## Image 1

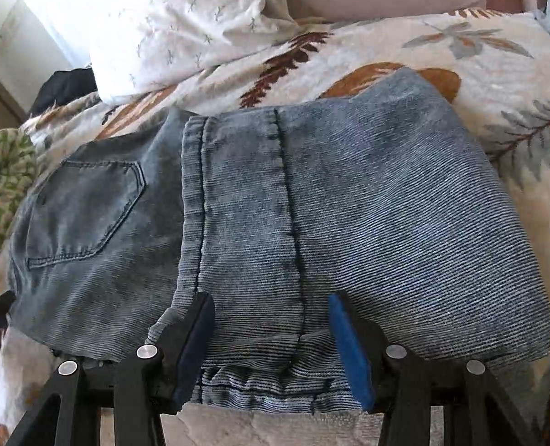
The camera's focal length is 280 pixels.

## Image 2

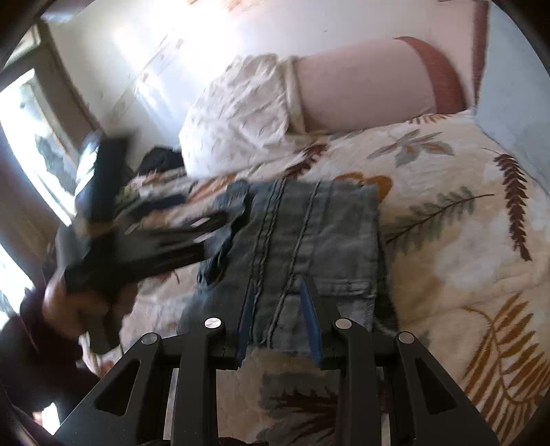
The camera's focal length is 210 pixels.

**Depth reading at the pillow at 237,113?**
Approximately 45.5 centimeters.

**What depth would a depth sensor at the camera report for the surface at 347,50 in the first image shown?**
Approximately 25.6 centimeters.

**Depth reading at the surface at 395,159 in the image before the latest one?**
Approximately 12.7 centimeters.

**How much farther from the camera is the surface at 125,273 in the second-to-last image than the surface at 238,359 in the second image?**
7.9 centimeters.

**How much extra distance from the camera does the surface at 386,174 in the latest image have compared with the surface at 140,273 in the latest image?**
Approximately 15.8 centimeters.

